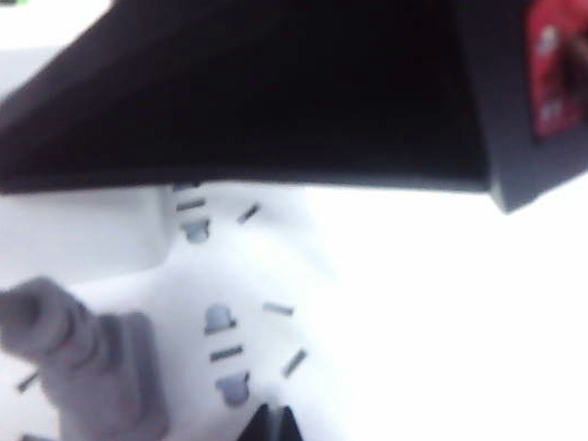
The point at x=251, y=288 is how far from the camera? (in mm) Digits only.
120
Guess how far the point at x=403, y=37 is from the lens. (in mm) Digits only.
59
In this picture, how far from the camera is the point at x=401, y=264? (in mm) Digits only.
127
